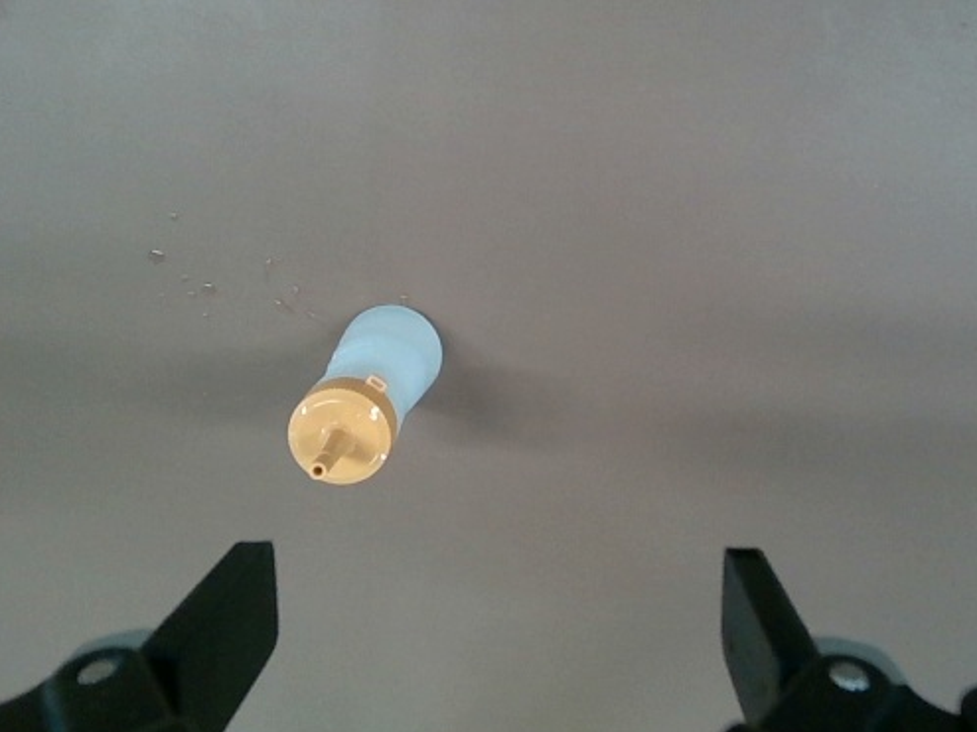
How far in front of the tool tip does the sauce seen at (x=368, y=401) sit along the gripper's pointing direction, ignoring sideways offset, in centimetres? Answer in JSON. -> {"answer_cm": 22.4}
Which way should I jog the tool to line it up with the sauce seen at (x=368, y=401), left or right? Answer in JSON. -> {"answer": "left"}
